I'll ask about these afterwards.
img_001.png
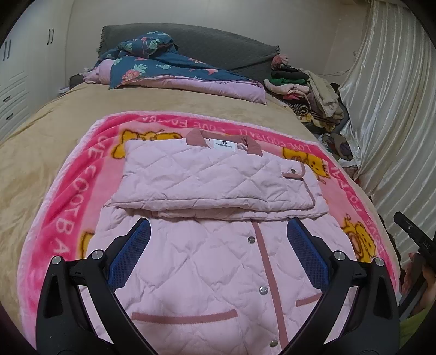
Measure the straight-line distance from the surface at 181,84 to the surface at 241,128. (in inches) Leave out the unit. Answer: 25.9
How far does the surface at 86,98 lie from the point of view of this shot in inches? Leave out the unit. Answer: 29.6
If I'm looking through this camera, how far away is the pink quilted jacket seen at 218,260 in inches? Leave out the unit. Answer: 9.6
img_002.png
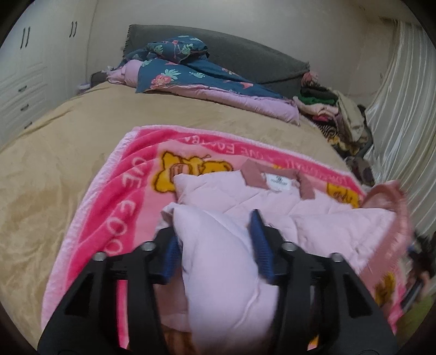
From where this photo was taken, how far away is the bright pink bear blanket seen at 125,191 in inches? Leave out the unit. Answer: 13.0
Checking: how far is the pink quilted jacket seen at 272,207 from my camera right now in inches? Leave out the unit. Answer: 12.4
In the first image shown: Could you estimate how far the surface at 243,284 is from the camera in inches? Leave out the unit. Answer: 8.5
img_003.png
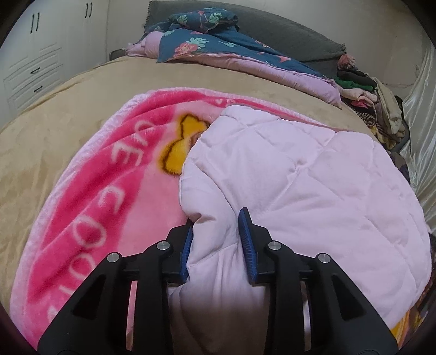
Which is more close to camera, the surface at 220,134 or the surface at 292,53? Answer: surface at 220,134
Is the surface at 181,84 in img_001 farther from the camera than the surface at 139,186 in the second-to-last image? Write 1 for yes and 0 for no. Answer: 1
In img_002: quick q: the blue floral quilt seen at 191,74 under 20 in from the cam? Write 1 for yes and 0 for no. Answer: 0
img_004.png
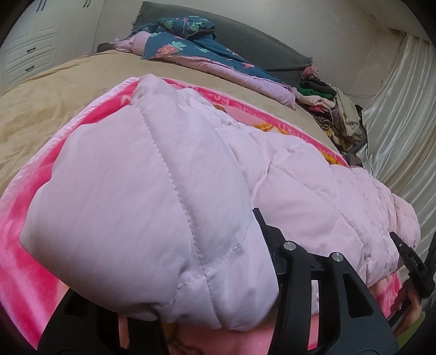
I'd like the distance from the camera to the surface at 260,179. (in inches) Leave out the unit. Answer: 5.2
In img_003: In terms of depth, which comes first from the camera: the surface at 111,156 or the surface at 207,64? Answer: surface at 111,156
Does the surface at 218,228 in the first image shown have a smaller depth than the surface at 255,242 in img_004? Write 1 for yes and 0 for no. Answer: 0
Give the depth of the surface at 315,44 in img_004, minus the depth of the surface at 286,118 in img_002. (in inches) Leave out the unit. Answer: 12.4
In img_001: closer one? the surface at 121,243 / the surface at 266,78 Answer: surface at 121,243
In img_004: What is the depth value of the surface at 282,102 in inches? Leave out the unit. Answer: 44.8
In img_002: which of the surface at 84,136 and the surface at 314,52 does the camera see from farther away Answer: surface at 314,52
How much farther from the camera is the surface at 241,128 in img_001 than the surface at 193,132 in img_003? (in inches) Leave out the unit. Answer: 15.9
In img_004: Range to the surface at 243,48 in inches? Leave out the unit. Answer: 58.3
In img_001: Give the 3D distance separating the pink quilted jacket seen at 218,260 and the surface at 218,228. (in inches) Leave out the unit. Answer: 2.5
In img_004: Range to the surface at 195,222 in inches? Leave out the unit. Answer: 2.5
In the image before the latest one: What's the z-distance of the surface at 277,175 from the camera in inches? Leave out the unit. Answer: 5.8
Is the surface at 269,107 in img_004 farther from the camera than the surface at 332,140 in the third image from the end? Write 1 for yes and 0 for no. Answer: 0
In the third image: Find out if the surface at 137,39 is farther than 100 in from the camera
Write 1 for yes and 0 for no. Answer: 0
